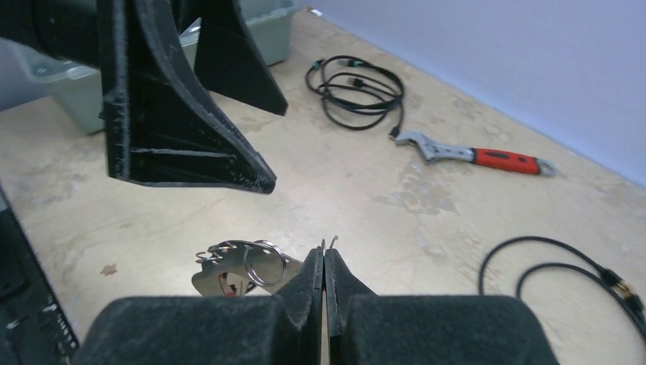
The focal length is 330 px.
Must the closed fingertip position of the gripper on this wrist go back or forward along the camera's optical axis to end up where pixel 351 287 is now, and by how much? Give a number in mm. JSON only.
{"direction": "back", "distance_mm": 55}

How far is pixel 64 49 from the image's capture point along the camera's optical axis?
0.166m

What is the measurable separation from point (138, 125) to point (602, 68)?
640 mm

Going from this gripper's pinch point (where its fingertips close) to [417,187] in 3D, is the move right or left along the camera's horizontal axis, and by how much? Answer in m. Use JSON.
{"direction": "right", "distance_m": 0.131}

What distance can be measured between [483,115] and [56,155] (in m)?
0.705

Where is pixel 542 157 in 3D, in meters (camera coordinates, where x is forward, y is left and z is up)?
(0.549, -0.358, 0.049)

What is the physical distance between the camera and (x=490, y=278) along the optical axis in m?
0.401

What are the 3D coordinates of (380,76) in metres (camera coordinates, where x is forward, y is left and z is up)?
(0.668, -0.104, 0.224)

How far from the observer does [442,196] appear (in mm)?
479

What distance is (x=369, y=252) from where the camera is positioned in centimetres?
41.4

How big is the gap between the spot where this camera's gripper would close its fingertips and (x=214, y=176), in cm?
8.4

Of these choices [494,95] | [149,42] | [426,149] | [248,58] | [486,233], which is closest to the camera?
[149,42]

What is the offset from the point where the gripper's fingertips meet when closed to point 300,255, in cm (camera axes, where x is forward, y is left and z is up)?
(25.6, 3.3, -5.8)

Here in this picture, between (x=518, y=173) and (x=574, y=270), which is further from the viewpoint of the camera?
(x=518, y=173)

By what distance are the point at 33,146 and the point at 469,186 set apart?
655mm

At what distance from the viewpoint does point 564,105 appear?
0.568 meters

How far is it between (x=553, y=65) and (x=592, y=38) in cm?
6.2

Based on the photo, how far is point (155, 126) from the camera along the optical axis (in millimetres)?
166

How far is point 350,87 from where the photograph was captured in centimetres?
63.4

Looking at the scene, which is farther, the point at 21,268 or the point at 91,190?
the point at 91,190

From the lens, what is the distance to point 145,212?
428 millimetres

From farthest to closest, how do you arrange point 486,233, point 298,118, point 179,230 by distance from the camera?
point 298,118
point 486,233
point 179,230

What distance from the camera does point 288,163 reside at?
50.2 centimetres

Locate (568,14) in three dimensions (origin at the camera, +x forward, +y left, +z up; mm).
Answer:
(502, -368, 265)

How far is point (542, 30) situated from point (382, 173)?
360mm

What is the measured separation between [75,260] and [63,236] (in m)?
0.043

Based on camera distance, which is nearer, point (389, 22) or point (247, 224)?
point (247, 224)
